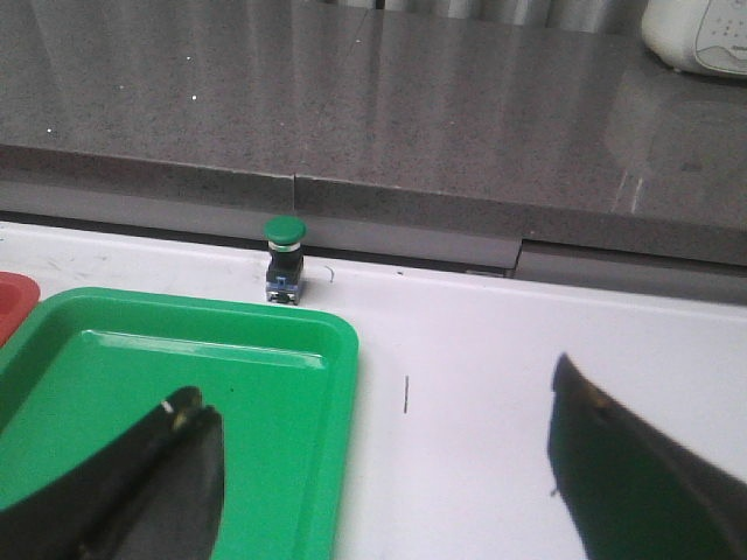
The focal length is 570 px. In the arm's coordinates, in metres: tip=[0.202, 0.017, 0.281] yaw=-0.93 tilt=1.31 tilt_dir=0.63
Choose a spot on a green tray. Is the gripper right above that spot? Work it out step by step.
Green tray: pixel (97, 355)
Where the gripper would land: below the picture
Offset right in the picture ~ -0.215 m
Offset up in the picture ~ 0.261 m
Picture right, in the arm's axes = (cos(yaw), sin(yaw)) = (cos(-0.93), sin(-0.93)) = (0.598, -0.802)
Picture up, in the arm's axes = (-sin(yaw), cos(yaw)) = (0.802, 0.598)
Move = offset right * picture right + offset up * picture up = -0.215 * (0.598, -0.802) + 0.261 * (0.802, 0.598) = (0.081, 0.329) m
Goal = tip + move = (0.202, 0.017) + (0.081, 0.329) = (0.283, 0.346) m
Distance to move = sqrt(0.081**2 + 0.329**2) = 0.339 m
Lined up (within 0.02 m)? 0.339 >= 0.02, so no
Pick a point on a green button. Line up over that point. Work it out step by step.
Green button: pixel (284, 230)
Where the gripper would land: below the picture
Offset right in the picture ~ -0.073 m
Offset up in the picture ~ 0.352 m
Picture right, in the arm's axes = (cos(yaw), sin(yaw)) = (cos(-0.93), sin(-0.93)) = (0.598, -0.802)
Picture up, in the arm's axes = (-sin(yaw), cos(yaw)) = (0.802, 0.598)
Move = offset right * picture right + offset up * picture up = -0.073 * (0.598, -0.802) + 0.352 * (0.802, 0.598) = (0.239, 0.269) m
Goal = tip + move = (0.202, 0.017) + (0.239, 0.269) = (0.441, 0.286) m
Distance to move = sqrt(0.239**2 + 0.269**2) = 0.360 m
Lined up before the move (within 0.02 m)? 0.360 >= 0.02, so no
